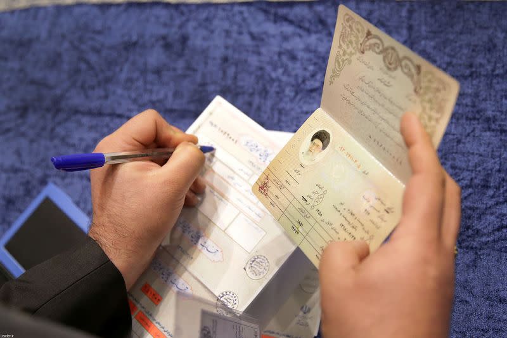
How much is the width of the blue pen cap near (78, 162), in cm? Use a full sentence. Edge to edge, the blue pen cap near (78, 162) spans 1.4 centimeters.
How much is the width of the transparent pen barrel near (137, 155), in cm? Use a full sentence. Edge to edge, the transparent pen barrel near (137, 155) spans 0.9 centimeters.
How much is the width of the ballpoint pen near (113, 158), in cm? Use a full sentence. Edge to edge, the ballpoint pen near (113, 158) spans 0.9 centimeters.
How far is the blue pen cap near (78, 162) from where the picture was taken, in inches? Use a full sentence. From the lens, the blue pen cap near (78, 162) is about 17.9 inches away.
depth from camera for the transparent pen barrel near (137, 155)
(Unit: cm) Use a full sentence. Along the camera's viewing axis, the transparent pen barrel near (137, 155) is 48.5 centimeters out.
